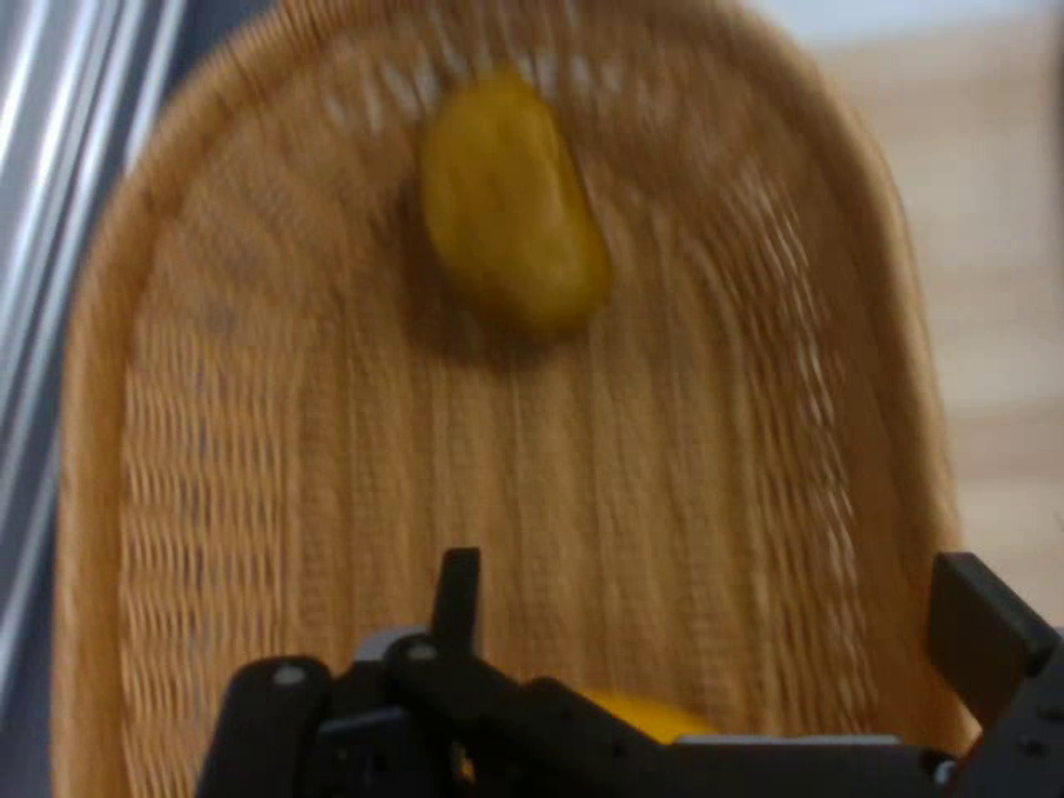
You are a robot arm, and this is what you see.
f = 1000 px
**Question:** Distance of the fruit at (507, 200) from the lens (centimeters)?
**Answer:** 31.7 cm

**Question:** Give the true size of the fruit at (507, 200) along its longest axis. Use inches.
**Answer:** 3.4 in

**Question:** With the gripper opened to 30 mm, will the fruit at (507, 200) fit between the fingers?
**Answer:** No

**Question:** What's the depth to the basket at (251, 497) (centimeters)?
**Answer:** 35.7 cm

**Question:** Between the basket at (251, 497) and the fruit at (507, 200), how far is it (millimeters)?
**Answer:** 140 mm

